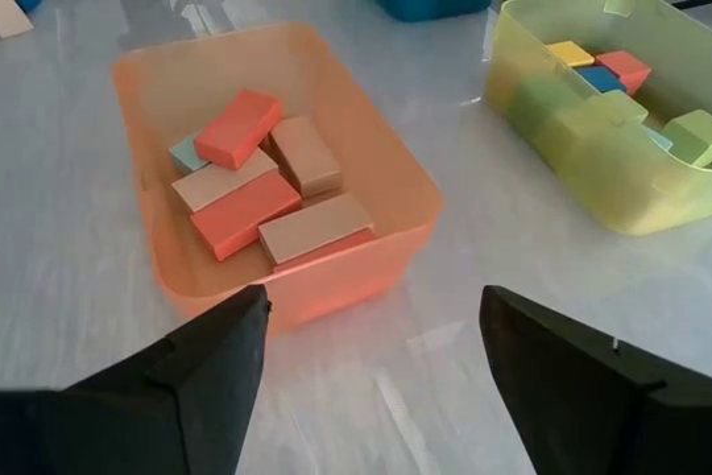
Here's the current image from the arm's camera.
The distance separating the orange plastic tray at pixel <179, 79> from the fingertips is 0.228 metres.
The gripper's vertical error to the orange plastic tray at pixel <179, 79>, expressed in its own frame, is 0.053 metres up.
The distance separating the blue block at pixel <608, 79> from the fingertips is 0.317 metres.
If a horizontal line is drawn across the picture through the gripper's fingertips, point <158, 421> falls below it.
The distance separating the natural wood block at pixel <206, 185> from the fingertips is 0.179 metres.
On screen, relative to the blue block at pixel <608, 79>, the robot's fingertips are lower.
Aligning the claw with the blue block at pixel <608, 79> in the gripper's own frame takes 0.195 metres right and 0.054 metres up.
